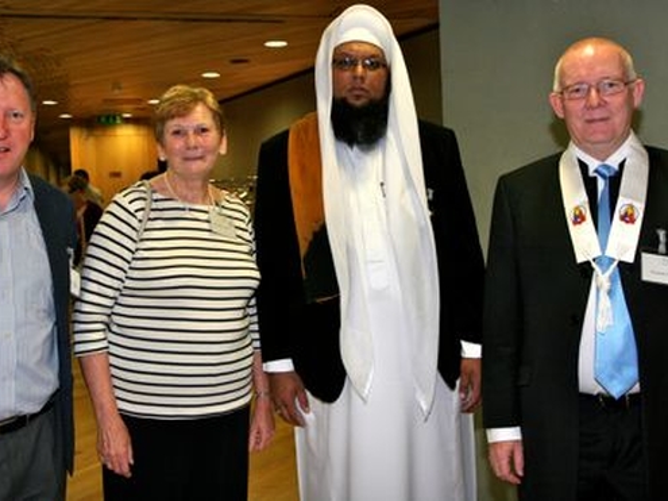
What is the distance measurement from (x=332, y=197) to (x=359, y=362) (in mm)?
503

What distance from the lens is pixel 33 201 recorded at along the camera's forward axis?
216 centimetres

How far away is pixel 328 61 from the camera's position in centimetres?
260

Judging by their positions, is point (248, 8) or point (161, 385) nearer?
point (161, 385)

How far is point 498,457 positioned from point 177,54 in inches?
248

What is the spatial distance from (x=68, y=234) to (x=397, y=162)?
3.31ft

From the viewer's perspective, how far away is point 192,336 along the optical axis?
2304 millimetres

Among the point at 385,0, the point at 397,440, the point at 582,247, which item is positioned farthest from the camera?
the point at 385,0

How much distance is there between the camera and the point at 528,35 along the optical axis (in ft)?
10.8

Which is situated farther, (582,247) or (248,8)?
(248,8)

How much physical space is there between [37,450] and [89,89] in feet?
29.1

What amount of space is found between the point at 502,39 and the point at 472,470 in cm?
172

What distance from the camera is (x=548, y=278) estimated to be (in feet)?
7.06

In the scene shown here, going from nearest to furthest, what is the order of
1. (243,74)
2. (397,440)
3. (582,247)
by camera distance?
1. (582,247)
2. (397,440)
3. (243,74)

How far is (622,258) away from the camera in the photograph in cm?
208

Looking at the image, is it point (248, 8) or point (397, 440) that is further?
point (248, 8)

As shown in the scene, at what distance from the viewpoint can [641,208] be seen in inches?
82.5

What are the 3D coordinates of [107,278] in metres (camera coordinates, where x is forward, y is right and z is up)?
(2.27, -0.63, -0.08)

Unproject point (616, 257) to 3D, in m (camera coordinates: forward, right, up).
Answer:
(2.08, 0.70, -0.02)

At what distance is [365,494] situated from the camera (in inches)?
100

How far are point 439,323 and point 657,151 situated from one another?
794 millimetres

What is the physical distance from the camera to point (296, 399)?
2.62 meters

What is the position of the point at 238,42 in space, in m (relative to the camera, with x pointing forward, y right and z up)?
(7.19, -0.84, 1.82)
